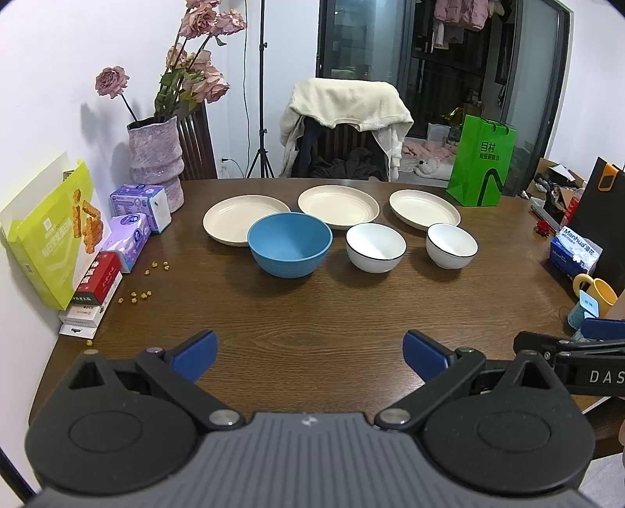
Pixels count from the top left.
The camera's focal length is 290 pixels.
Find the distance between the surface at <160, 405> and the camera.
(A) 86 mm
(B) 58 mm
(B) 58 mm
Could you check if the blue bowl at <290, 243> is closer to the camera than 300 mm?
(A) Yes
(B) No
(B) No
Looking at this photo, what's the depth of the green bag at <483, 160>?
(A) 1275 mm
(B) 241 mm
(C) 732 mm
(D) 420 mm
(C) 732 mm
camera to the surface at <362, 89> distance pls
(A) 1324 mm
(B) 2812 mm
(A) 1324 mm
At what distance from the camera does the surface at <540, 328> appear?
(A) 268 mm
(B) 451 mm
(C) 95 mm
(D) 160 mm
(B) 451 mm
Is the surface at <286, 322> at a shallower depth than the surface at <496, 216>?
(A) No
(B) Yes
(B) Yes
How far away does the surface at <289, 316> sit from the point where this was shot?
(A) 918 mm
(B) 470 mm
(B) 470 mm
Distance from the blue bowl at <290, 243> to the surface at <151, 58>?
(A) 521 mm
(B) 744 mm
(B) 744 mm
